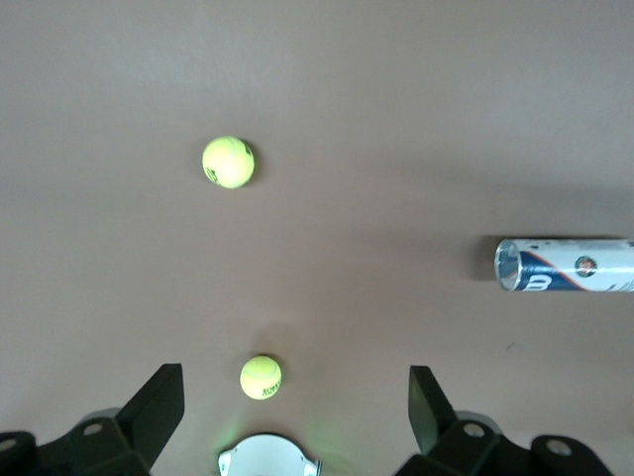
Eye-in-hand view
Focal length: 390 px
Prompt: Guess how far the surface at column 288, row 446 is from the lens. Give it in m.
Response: 0.719 meters

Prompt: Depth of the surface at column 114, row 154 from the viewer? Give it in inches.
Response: 22.0 inches

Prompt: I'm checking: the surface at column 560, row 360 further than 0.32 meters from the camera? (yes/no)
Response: yes

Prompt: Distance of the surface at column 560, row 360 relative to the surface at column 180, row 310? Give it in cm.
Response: 65.3 centimeters

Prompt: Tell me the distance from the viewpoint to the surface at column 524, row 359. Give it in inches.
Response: 25.8 inches

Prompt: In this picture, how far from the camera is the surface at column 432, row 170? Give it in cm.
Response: 55.4 centimeters

